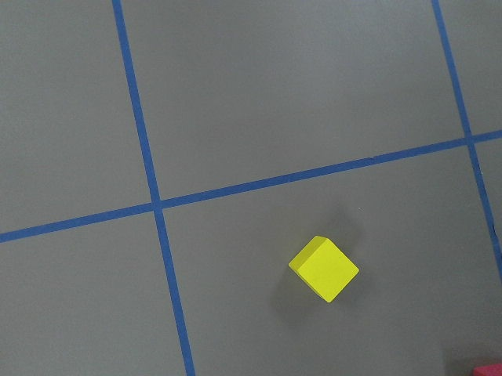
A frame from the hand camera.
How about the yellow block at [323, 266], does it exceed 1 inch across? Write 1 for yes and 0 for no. 1
